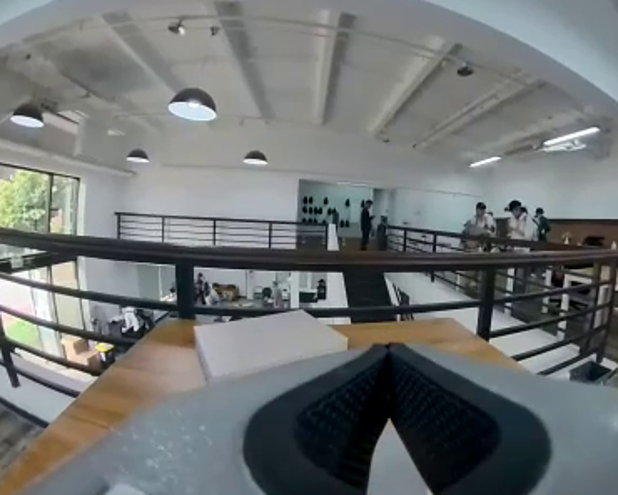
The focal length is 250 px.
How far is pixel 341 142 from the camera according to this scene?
6.66 meters

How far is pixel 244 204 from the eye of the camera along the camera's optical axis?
719.8 cm

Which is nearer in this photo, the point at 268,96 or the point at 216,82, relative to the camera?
the point at 216,82

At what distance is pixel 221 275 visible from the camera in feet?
25.36

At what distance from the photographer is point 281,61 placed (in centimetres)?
387.3

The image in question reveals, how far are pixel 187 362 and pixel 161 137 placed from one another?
25.633 ft

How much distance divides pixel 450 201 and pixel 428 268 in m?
6.49

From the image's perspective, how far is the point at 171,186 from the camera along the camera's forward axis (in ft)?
23.11

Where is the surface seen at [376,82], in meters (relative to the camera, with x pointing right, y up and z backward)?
(1.134, 3.169, -4.124)

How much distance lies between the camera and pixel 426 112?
15.573ft

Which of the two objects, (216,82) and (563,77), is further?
(216,82)

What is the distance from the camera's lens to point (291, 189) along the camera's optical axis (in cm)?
714.4

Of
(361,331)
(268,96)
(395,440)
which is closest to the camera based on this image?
(395,440)

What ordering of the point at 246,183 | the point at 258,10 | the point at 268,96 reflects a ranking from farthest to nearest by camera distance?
1. the point at 246,183
2. the point at 268,96
3. the point at 258,10

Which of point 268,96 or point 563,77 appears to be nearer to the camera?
point 563,77

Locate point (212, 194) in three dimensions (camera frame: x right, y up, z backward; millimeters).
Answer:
(-2706, 1401, -7127)

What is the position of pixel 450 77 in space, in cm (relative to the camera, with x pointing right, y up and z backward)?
(224.6, 293.5, -325.0)

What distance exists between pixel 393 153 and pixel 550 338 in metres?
6.11

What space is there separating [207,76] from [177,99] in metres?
2.69

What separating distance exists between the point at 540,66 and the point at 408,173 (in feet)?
19.26

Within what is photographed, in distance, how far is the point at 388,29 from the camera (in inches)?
101.94

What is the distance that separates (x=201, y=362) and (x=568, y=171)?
7.15m

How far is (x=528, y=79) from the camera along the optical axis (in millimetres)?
2288
